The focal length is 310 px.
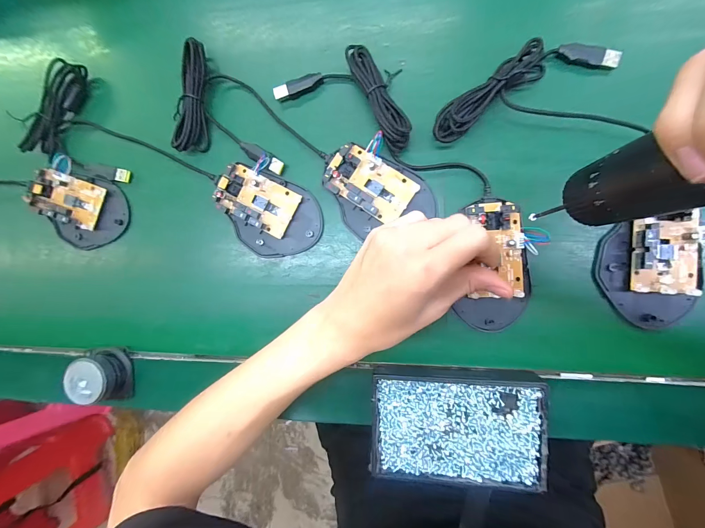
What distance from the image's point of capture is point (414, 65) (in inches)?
10.81

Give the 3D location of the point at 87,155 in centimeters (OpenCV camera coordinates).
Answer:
(-26.4, -10.8, 30.6)

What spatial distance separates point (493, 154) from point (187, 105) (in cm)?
28.0

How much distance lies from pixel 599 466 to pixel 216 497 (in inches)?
45.27

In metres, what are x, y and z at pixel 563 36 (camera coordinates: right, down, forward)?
(0.169, -0.182, 0.245)

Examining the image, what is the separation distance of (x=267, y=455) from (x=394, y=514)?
0.835 meters

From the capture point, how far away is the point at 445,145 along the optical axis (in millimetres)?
269

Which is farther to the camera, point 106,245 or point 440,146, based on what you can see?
point 106,245

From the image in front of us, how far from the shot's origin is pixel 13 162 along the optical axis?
52.4 centimetres

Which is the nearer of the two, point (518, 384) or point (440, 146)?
point (518, 384)

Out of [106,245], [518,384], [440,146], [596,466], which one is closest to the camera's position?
[518,384]

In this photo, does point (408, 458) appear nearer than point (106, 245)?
Yes

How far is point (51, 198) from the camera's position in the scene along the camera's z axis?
30.5 centimetres

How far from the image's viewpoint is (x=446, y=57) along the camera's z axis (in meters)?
0.269

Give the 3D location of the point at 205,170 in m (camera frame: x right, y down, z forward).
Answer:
(-0.141, -0.090, 0.296)

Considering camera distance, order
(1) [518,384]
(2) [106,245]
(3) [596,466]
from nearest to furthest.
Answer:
1. (1) [518,384]
2. (2) [106,245]
3. (3) [596,466]

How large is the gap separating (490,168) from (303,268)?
0.606ft

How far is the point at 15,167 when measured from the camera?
520 mm

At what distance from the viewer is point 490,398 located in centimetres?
24.9

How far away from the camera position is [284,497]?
1000 mm

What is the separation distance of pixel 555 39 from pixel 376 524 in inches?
19.80

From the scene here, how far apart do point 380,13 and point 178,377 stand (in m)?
0.397

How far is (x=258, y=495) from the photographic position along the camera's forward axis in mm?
1002
